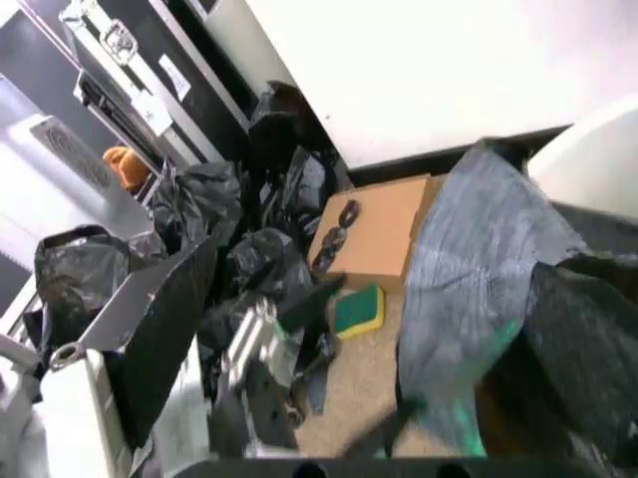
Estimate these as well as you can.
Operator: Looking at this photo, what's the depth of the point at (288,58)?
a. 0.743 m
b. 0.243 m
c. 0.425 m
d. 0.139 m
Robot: a
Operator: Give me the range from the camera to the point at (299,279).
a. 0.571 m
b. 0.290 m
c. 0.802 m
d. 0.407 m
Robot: c
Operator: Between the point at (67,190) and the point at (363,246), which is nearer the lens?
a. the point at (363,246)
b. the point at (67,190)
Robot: a
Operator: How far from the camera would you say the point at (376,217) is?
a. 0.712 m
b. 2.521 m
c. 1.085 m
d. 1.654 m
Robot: a
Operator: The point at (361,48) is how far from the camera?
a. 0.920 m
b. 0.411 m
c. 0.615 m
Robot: c
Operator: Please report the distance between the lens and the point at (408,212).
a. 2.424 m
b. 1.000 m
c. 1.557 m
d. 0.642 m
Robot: d
